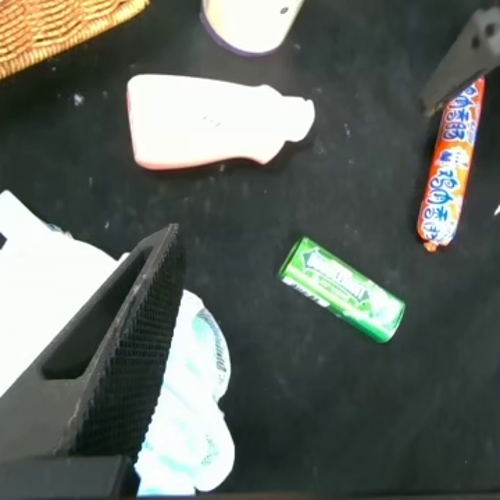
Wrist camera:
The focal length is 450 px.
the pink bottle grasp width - 47 millimetres
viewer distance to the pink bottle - 259 millimetres
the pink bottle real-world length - 112 millimetres
